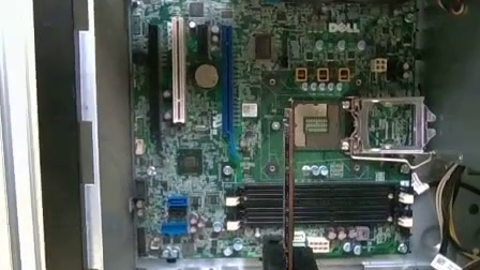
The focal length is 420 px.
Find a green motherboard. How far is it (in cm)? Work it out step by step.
Pixel: (225, 61)
Edges: (273, 3), (276, 234)
Apparent span = sqrt((276 - 273)^2 + (234 - 3)^2) = 231 px
Real span ≈ 20.0 cm
Distance from the camera = focal length * real span / apparent span = 420 * 20.0 / 231 = 36.4 cm
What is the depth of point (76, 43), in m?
0.207
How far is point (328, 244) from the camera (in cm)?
37.1
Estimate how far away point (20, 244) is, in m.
0.383
